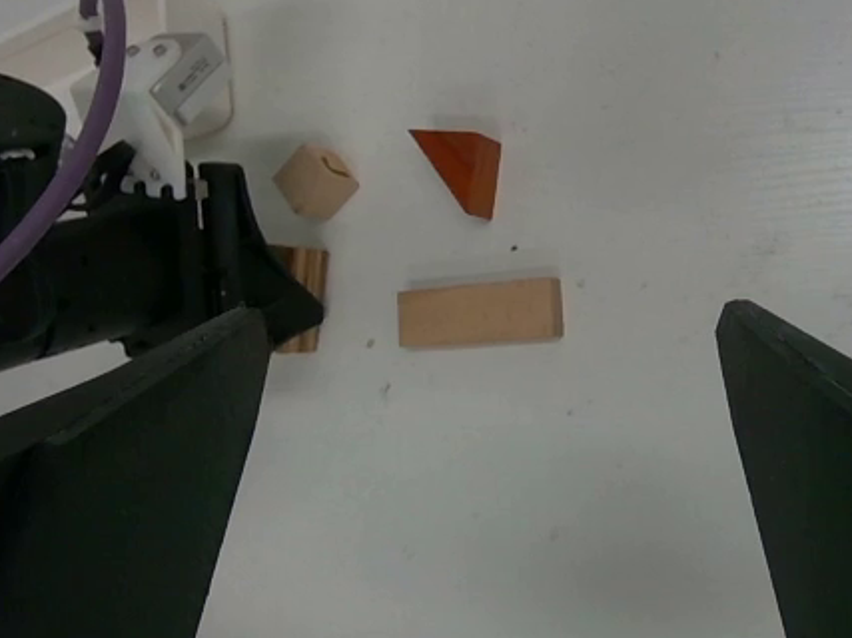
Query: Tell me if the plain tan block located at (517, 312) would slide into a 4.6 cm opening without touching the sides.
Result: Yes.
